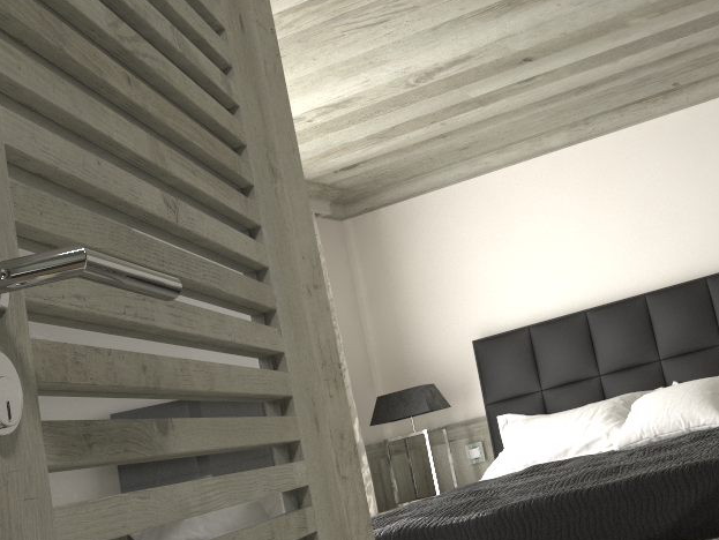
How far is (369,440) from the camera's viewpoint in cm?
686

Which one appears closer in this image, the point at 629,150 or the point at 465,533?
the point at 465,533

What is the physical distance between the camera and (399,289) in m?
7.02

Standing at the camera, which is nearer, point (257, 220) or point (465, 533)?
point (257, 220)

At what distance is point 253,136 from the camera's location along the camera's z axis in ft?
5.54

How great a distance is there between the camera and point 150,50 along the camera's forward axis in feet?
4.28

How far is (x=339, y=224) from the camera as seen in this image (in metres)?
7.26

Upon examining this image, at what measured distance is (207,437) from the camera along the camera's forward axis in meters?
1.20

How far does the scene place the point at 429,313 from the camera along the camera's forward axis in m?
6.89

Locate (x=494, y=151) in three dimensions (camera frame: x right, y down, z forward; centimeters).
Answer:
(87, -77, 657)

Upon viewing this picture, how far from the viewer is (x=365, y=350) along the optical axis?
7108mm

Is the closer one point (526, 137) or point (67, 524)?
point (67, 524)

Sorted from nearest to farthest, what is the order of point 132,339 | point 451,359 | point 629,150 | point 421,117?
point 132,339 → point 421,117 → point 629,150 → point 451,359

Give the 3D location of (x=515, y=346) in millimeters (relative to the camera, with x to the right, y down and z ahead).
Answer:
(978, 494, 6415)

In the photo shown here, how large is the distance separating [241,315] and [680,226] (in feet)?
16.4

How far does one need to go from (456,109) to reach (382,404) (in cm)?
201

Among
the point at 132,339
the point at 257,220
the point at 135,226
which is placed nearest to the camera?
the point at 132,339

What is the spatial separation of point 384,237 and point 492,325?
3.34ft

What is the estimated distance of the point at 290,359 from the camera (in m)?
1.60

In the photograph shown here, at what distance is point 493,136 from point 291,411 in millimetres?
4876

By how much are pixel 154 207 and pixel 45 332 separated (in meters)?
0.28

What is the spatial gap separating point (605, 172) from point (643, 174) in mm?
256

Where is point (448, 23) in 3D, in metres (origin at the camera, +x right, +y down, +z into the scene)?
(0.38, -1.08, 4.41)
